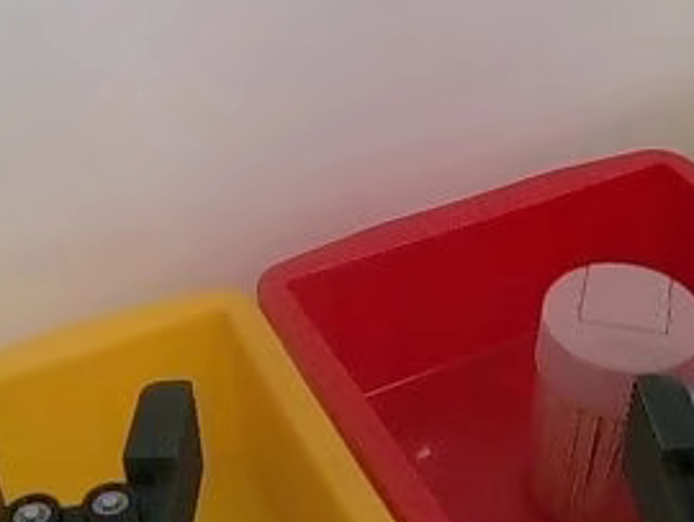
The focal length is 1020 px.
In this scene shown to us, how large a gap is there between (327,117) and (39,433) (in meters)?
0.153

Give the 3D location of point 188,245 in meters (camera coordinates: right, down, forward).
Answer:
(-0.059, -0.005, 0.382)

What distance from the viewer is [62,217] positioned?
35.3 cm

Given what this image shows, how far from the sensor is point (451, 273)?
15.54 inches

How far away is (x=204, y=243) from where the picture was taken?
386 mm

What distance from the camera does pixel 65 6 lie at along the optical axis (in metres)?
0.317

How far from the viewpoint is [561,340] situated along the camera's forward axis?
1.017 ft

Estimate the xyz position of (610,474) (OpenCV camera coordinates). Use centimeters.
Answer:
(8.7, 7.1, 32.8)

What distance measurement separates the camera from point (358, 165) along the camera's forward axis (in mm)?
403

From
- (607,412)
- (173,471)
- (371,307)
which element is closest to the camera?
(173,471)

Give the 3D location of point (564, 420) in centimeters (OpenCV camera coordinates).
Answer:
(7.1, 5.2, 32.4)

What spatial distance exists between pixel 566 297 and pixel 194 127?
14.2 cm

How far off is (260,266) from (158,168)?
6.3 cm

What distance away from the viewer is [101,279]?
371 mm

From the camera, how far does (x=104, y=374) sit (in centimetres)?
34.5

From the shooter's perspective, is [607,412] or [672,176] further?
[672,176]

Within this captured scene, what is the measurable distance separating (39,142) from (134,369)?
81 mm

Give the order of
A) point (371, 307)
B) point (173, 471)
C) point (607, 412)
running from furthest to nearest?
1. point (371, 307)
2. point (607, 412)
3. point (173, 471)

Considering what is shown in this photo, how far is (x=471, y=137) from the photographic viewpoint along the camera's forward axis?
0.425m

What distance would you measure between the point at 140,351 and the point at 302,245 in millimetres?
88

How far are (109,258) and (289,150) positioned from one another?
7.7cm

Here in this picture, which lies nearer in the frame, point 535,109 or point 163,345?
point 163,345

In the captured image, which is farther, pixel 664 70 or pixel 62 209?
pixel 664 70
